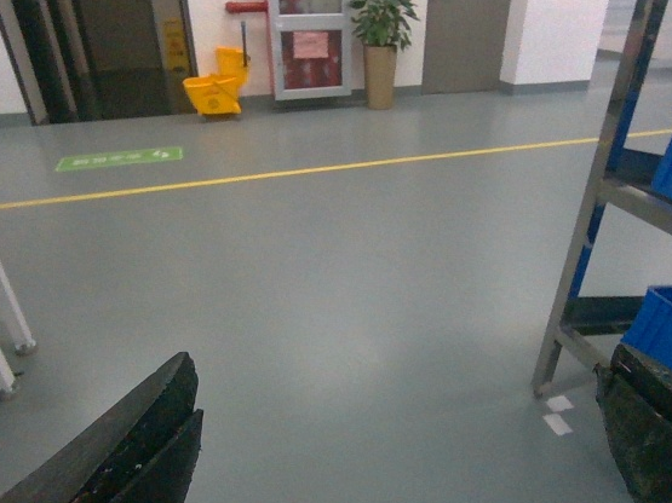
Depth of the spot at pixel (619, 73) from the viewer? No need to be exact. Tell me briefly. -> It's 950 millimeters away.
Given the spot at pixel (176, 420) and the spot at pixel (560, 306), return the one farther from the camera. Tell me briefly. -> The spot at pixel (560, 306).
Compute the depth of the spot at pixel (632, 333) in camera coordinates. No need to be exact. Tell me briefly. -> 1144 millimeters from the camera.
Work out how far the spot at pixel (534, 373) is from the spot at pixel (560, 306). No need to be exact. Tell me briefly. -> Around 257 millimeters, point to point.
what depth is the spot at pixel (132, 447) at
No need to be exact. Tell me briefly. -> 75 millimeters, roughly.
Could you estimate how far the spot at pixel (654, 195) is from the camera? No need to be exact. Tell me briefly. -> 998 millimeters, roughly.
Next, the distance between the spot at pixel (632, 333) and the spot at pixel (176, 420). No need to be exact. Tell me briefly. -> It's about 1304 millimeters.
